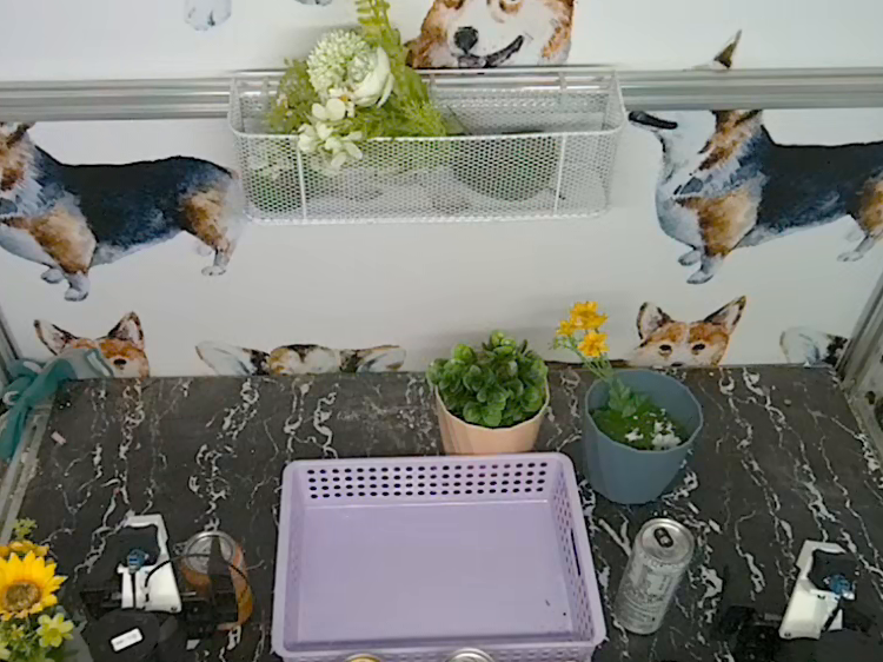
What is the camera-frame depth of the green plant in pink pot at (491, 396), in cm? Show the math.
Opposite edges: (435, 408), (547, 383)
Real size ~ 13.8 cm
Apparent size = sqrt((547 - 435)**2 + (408 - 383)**2) = 115 px
Focal length ~ 880 px
Distance from the camera = focal length * real size / apparent size = 880 * 13.8 / 115 = 105.6 cm
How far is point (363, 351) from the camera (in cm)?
126.5
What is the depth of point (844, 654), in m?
0.711
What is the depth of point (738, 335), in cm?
124.3
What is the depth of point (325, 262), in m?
1.139
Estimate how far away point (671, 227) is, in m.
1.107
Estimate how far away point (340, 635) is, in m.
0.976
